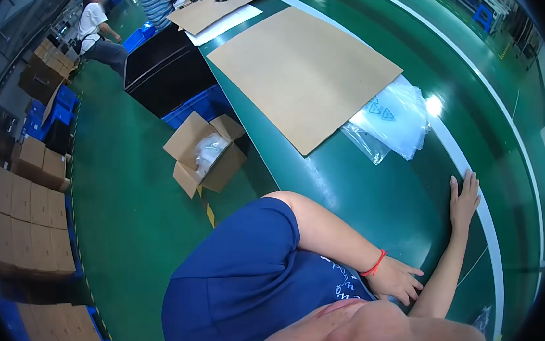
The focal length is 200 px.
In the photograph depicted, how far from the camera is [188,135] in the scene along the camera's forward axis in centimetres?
102.3

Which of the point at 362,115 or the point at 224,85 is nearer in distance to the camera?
the point at 362,115

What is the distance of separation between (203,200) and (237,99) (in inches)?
35.54

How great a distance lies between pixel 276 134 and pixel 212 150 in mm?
826

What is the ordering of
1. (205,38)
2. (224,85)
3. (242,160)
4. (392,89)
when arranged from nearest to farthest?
(392,89) < (224,85) < (205,38) < (242,160)

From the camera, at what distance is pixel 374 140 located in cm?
40.1

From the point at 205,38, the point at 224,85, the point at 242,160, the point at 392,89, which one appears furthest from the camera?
the point at 242,160

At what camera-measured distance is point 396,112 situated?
1.300ft

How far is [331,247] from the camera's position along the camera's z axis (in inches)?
11.74

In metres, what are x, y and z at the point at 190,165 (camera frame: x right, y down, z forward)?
(-0.496, -0.025, 1.146)

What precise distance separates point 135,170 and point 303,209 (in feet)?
4.94

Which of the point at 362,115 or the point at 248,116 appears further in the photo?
the point at 248,116

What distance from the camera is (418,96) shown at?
15.60 inches

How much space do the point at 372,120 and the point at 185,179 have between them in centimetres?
93.1

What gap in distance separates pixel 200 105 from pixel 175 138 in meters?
0.31

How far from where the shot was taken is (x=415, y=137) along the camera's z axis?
37.7 centimetres

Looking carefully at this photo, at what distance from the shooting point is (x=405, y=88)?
1.333 ft

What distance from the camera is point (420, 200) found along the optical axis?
1.130ft

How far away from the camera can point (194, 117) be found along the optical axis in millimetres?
1004

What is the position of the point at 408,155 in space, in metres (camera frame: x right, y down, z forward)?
(0.304, -0.030, 0.370)

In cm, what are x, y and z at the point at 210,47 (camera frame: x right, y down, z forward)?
(-21.3, -42.8, 57.9)

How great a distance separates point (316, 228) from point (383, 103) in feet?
1.10
